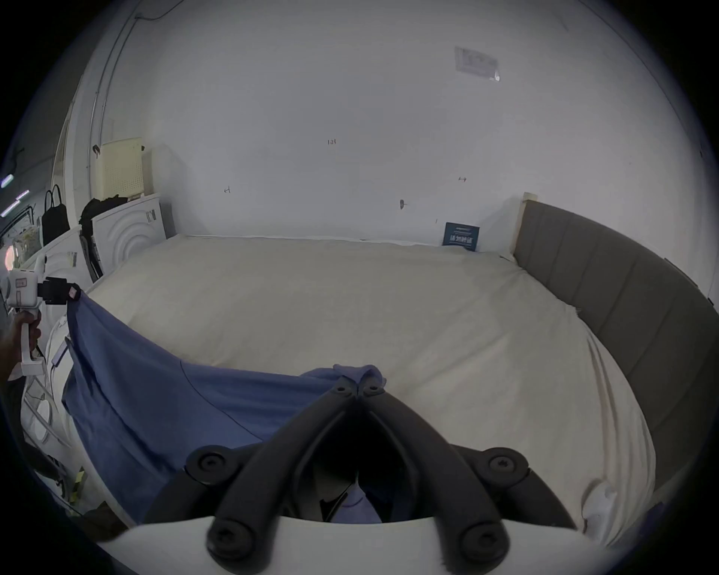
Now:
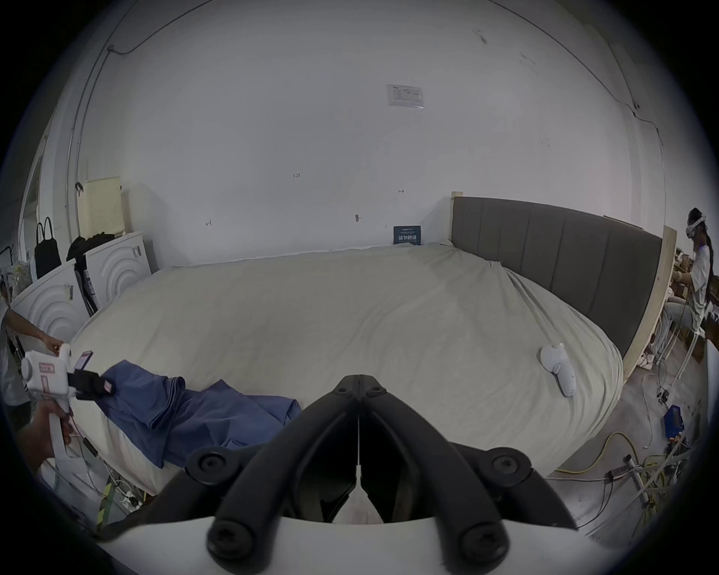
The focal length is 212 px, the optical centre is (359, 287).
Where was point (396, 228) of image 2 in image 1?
[448, 225]
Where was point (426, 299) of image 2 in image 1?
[477, 366]
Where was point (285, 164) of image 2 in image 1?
[318, 128]
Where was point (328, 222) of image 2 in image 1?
[365, 205]
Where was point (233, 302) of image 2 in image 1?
[214, 305]
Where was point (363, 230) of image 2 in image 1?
[407, 221]
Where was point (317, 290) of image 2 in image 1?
[321, 310]
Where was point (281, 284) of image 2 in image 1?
[279, 288]
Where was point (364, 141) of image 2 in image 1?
[421, 110]
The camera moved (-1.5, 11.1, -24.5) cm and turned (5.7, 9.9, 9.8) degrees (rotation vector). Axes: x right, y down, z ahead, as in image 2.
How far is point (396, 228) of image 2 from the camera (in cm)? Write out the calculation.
Same point in image 1: (448, 225)
Lens distortion: too large to triangulate
Estimated depth ≈ 127.5 cm
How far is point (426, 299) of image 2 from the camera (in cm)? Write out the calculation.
Same point in image 1: (477, 366)
Lens distortion: too large to triangulate
Estimated depth ≈ 59.7 cm
